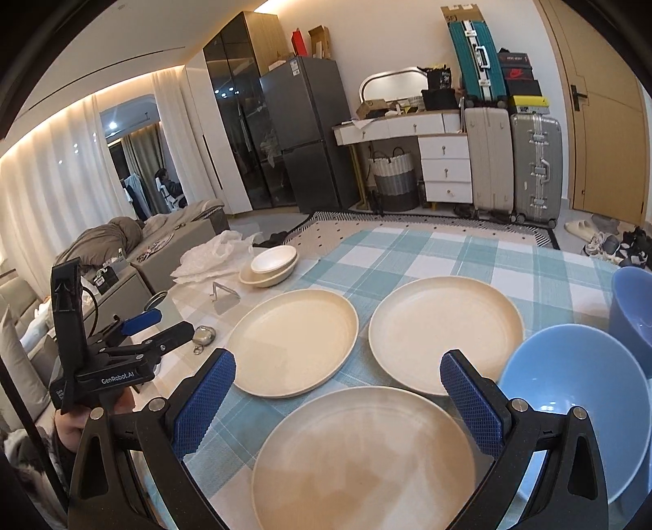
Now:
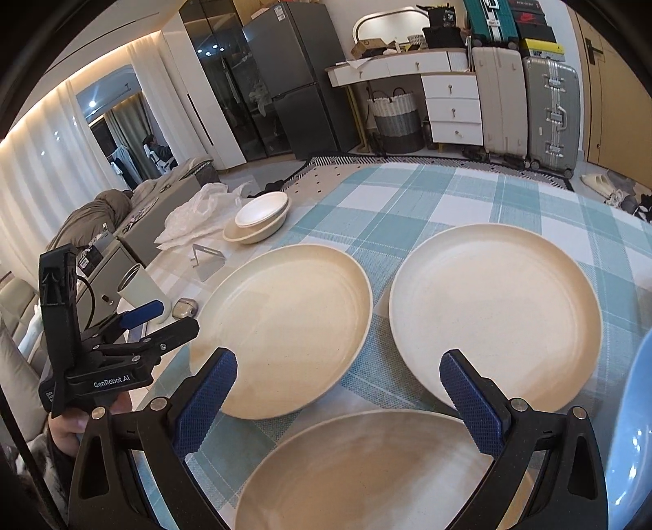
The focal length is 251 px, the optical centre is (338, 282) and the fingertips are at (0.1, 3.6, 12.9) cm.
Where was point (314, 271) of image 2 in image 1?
[318, 309]
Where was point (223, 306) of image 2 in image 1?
[244, 336]
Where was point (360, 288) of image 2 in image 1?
[351, 319]
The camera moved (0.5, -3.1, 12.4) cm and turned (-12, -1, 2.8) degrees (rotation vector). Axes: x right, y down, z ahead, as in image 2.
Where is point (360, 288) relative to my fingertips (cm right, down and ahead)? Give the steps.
Same point in image 1: (351, 319)
Lens distortion: small
Without the rotation = (351, 319) rotated by (12, 1, -2.8) degrees = (356, 265)
Parallax in y = 265 - 288 = -23 px
Pixels from centre = 265 - 282 = -17 px
Depth = (focal length * move down - pixels from centre * move ahead) / parallax = (251 * (-3.1) - (-17) * 12.4) / (-23) = (-778.1 - (-210.8)) / (-23) = -567.3 / (-23) = 24.7 cm
Right of the camera = (x - centre x) * depth / focal length = (360 - 338) * 24.7 / 251 = 2.2 cm
Down from the camera = (y - centre y) * depth / focal length = (288 - 282) * 24.7 / 251 = 0.6 cm
Offset = (right, down, depth) - fingertips = (2.2, 0.6, 24.7) - (0.1, 3.6, 12.9) = (2.1, -3.0, 11.8) cm
Is that point where the fingertips would close? no
